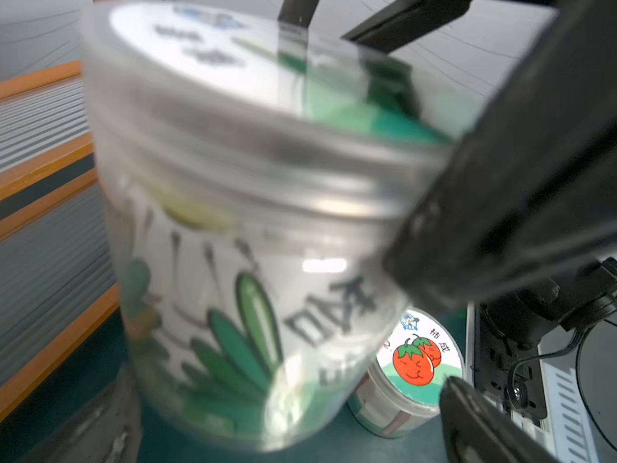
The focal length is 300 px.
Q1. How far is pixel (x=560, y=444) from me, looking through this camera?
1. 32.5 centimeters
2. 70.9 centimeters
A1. 1

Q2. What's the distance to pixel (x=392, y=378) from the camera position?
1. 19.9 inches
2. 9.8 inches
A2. 2

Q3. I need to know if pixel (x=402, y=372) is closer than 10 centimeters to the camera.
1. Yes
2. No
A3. 2

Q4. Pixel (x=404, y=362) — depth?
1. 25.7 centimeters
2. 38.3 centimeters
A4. 1

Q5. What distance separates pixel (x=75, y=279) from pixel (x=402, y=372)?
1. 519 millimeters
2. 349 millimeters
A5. 2

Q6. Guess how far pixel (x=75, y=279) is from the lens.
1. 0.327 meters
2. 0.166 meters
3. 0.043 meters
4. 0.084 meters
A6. 1

